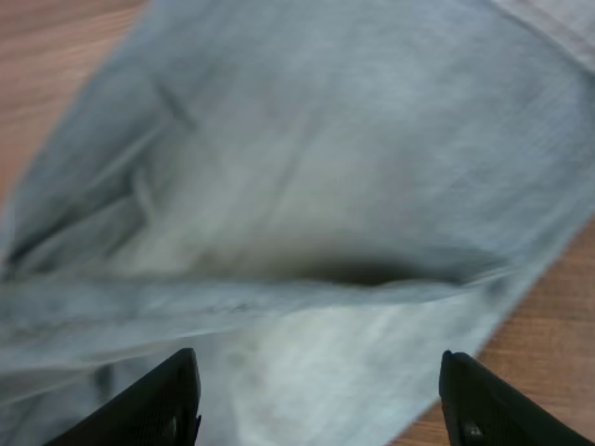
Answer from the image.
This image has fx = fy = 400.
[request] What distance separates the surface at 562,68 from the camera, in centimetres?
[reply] It's roughly 16.5 centimetres from the lens.
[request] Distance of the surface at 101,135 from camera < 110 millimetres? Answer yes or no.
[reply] No
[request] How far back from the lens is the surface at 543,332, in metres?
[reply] Its depth is about 0.186 metres.
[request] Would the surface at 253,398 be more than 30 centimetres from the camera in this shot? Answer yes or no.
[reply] No
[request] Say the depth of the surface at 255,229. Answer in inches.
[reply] I'd estimate 9.0 inches.
